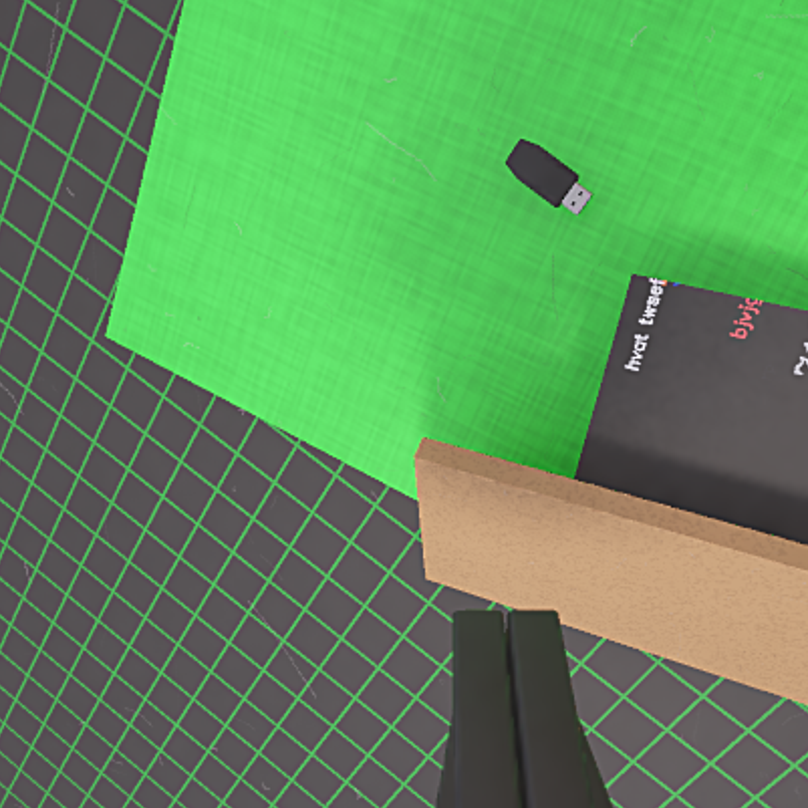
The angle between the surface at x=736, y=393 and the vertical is 90 deg.
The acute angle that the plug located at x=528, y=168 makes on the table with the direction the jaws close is 37 deg.
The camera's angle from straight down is 21 deg.
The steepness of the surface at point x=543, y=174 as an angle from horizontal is 1 deg.
